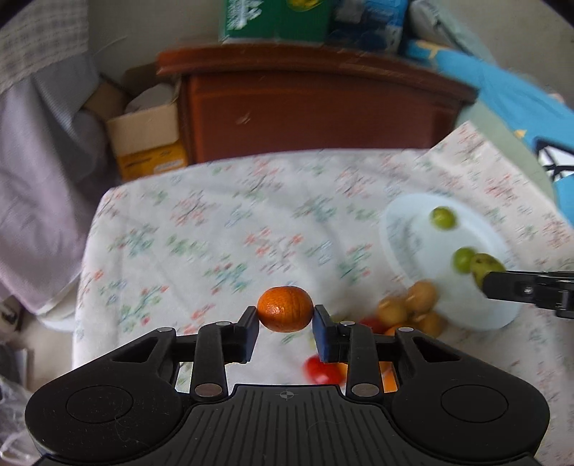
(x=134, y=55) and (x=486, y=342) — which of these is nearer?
(x=486, y=342)

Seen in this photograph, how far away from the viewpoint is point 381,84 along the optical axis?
30.5 cm

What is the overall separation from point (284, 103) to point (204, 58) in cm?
11.7

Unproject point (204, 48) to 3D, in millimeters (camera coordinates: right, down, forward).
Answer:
(-87, -207, 212)

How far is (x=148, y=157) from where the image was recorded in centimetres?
42.3

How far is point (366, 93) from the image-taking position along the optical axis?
0.31 metres

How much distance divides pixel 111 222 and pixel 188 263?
12.1 centimetres

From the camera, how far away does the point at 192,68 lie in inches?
8.90

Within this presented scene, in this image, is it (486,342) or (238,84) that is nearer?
(486,342)

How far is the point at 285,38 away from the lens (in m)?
0.23

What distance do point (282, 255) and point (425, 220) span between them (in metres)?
0.19

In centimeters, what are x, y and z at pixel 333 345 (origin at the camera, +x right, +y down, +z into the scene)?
(1.9, 4.1, 10.5)

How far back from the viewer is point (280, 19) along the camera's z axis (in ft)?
0.68

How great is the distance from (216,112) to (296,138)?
11.5 centimetres

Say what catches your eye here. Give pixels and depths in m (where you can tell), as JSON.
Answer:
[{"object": "brown wooden cabinet", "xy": [316, 104], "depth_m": 0.313}, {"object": "cardboard box", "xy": [147, 139], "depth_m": 0.386}, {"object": "plate", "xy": [413, 229], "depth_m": 0.294}, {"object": "small orange mandarin", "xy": [285, 308], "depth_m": 0.142}, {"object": "floral cloth", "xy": [215, 229], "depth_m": 0.274}, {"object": "blue cloth", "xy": [509, 93]}]

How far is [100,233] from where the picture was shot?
0.25m

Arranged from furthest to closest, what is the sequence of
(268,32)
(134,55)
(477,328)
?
(134,55) → (268,32) → (477,328)

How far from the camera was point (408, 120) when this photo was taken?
1.203 feet
